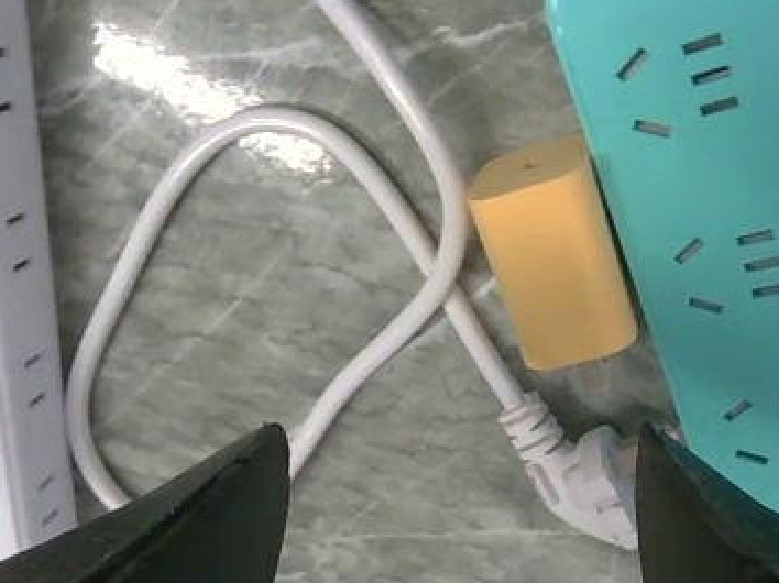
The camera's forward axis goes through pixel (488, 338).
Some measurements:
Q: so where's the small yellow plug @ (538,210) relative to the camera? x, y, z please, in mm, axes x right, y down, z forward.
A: (10, -27, 179)
